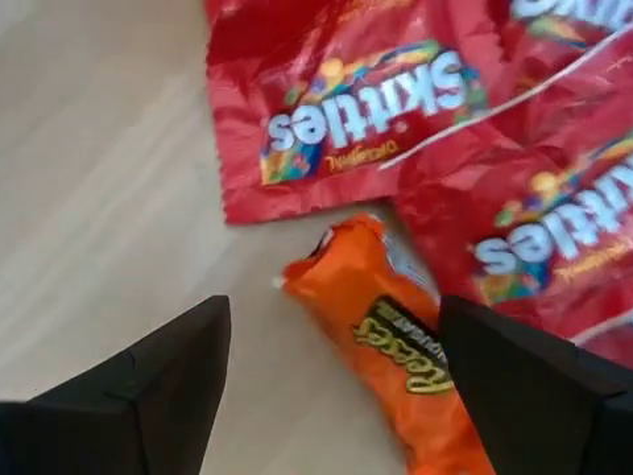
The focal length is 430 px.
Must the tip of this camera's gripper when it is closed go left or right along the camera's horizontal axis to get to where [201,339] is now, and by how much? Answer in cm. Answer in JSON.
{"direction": "left", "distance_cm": 2.9}

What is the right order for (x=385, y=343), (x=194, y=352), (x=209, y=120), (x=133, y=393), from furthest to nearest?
(x=209, y=120) → (x=385, y=343) → (x=194, y=352) → (x=133, y=393)

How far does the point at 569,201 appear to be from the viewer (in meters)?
0.112

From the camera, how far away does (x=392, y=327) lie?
10.6cm

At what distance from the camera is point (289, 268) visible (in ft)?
0.368

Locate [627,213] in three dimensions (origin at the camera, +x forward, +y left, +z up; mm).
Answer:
(114, -80, 6)

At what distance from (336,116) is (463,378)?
0.241 feet

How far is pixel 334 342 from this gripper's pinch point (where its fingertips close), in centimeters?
0.9

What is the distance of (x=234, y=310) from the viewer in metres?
0.123

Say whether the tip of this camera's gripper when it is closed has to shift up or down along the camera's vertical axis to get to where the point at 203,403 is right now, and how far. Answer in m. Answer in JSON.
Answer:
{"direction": "down", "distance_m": 0.018}

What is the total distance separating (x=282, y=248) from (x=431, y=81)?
62mm

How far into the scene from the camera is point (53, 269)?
0.387 feet

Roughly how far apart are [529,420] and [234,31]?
0.121m

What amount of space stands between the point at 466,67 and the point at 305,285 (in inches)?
2.87

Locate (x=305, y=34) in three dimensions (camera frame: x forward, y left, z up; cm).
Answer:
(12.0, 0.3, 5.7)

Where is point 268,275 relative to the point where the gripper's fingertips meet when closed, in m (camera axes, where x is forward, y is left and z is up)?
(0.015, 0.018, 0.009)

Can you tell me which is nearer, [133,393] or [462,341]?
[133,393]

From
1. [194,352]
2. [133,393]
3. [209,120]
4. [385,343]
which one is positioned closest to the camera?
[133,393]

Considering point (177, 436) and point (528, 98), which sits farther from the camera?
point (528, 98)

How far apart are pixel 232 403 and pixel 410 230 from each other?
0.070m

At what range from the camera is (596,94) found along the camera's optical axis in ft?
0.367

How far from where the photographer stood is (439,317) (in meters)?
0.107

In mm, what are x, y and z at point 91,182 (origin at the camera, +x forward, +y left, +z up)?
(122, 66, 16)

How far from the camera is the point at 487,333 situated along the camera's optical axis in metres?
0.086

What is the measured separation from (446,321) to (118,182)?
9.8 cm

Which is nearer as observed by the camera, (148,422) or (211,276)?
(148,422)

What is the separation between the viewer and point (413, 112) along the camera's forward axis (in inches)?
4.65
